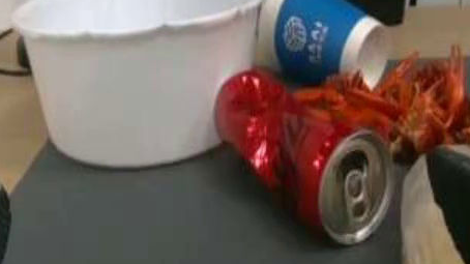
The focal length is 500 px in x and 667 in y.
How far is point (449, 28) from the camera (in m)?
0.69
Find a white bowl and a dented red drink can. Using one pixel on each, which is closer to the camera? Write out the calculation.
White bowl: pixel (133, 55), depth ≈ 36.2 cm
Dented red drink can: pixel (329, 169), depth ≈ 28.6 cm
Compare the depths: 28.6 < 36.2
Closer to the camera: dented red drink can
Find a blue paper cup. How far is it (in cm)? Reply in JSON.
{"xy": [313, 34], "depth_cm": 49.9}
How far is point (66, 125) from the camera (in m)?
0.41
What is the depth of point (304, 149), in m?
0.30
